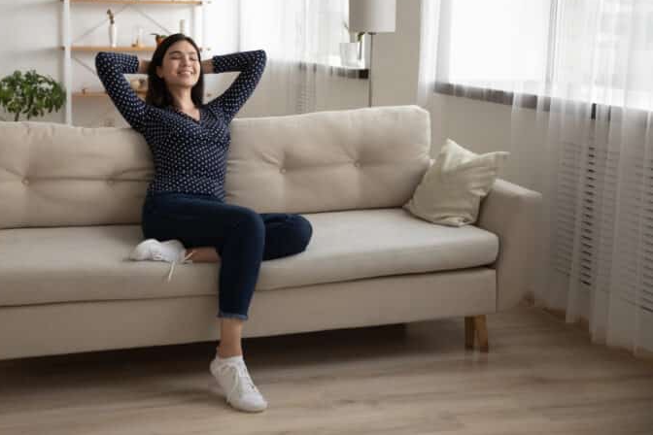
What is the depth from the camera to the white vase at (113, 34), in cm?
735.5
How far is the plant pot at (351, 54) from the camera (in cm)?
573.8
